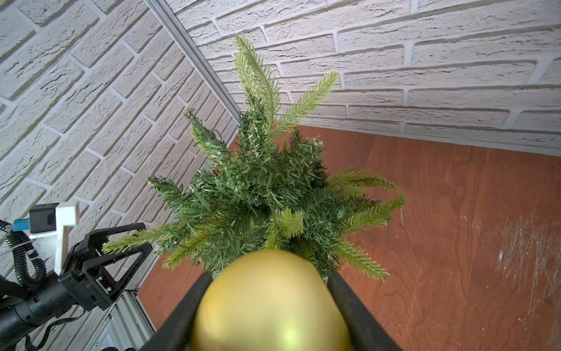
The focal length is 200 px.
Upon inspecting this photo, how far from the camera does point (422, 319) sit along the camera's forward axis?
322mm

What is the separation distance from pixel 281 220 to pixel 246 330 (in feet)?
0.346

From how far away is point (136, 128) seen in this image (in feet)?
1.993

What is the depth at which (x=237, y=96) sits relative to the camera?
793 millimetres

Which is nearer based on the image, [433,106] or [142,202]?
[433,106]

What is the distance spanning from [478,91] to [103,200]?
0.921m

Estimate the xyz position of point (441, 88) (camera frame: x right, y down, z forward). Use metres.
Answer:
(0.333, -0.152, 0.384)

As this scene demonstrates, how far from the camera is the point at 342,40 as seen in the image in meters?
0.410

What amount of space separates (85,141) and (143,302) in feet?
1.544

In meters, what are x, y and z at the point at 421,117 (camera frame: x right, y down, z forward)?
(0.344, -0.119, 0.451)

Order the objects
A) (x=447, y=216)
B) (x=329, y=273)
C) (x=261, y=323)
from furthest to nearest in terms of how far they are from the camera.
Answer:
1. (x=447, y=216)
2. (x=329, y=273)
3. (x=261, y=323)

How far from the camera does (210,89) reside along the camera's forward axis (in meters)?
0.773

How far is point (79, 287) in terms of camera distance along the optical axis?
0.274 metres

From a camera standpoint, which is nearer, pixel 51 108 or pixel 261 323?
pixel 261 323

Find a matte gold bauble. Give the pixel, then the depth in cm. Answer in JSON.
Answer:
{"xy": [269, 304], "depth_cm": 6.4}

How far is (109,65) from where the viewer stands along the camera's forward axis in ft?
1.743

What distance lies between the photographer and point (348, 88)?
49.5cm

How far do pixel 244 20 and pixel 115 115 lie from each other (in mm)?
434
